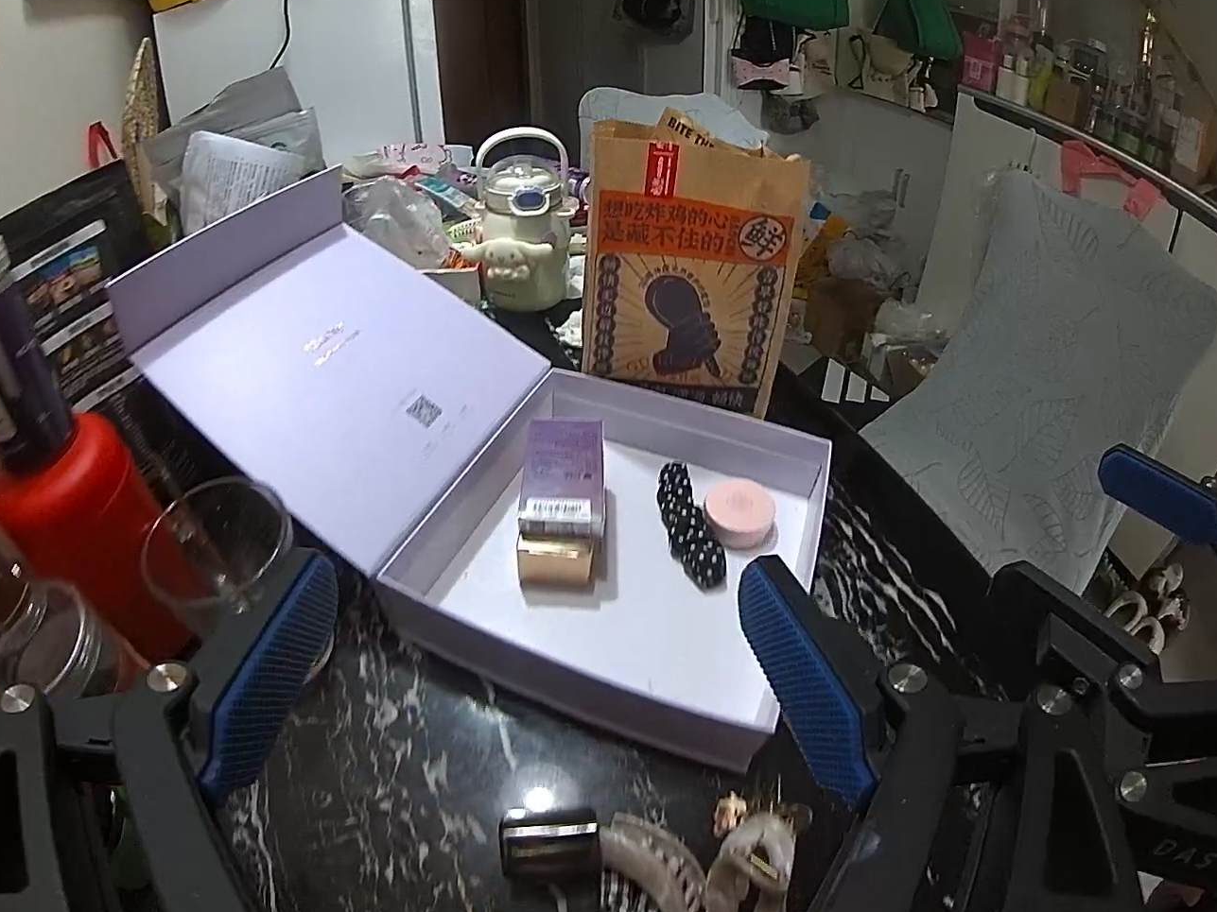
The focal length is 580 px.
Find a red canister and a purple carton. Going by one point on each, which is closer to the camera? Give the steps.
Red canister: pixel (79, 516), depth ≈ 23.2 cm
Purple carton: pixel (563, 499), depth ≈ 34.0 cm
Depths: 23.2 < 34.0
Closer to the camera: red canister
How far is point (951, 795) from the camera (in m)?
0.04
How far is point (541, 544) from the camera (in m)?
0.34
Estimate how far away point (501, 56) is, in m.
3.43
